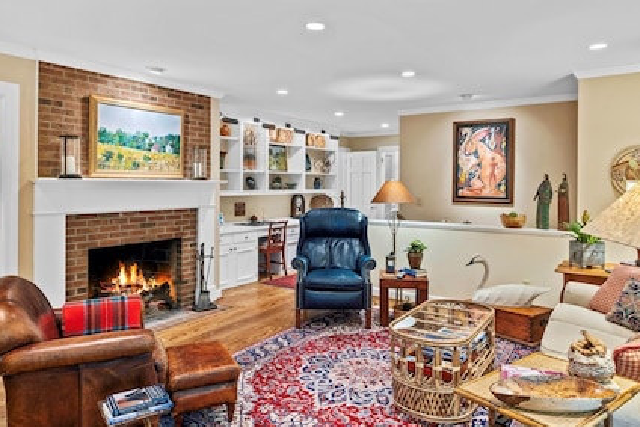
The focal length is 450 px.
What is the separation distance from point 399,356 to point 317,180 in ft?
19.1

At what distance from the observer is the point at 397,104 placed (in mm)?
6209

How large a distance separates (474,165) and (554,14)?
3.37m

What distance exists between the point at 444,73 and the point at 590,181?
1716 mm

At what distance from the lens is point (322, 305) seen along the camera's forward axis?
14.0ft

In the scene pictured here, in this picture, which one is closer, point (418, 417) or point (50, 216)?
point (418, 417)

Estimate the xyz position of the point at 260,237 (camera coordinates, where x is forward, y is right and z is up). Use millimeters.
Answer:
(6739, -892, -348)

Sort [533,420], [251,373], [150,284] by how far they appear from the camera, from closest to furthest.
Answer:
[533,420]
[251,373]
[150,284]

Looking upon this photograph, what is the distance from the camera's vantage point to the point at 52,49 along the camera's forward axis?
12.1ft

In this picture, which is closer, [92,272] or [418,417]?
[418,417]

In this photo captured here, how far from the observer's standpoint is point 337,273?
14.6ft

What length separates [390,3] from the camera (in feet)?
8.65

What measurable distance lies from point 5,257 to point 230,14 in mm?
2739

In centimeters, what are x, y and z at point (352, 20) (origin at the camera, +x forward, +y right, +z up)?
(291, 22, 129)

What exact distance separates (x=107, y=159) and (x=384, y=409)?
11.1 ft

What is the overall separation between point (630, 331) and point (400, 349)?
59.0 inches

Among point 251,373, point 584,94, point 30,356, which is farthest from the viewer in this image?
point 584,94

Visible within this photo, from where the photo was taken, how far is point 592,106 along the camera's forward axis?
13.6 ft

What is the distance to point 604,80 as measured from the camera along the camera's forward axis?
4.08 meters

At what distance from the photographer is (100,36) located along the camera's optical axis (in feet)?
11.0

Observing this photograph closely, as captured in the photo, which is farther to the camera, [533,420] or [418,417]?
[418,417]

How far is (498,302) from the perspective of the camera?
4046 mm

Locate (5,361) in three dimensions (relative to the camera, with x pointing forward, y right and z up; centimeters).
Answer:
(205, -140, -66)
